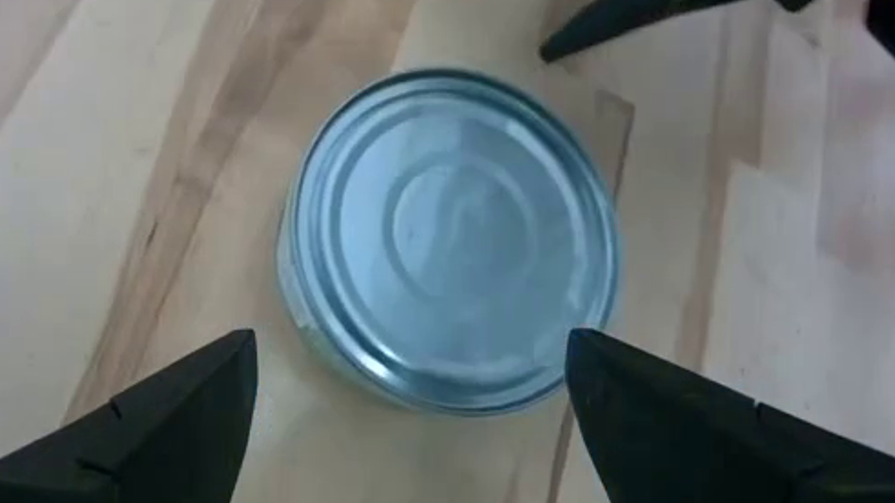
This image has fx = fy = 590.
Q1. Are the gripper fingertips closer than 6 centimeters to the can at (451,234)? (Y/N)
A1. Y

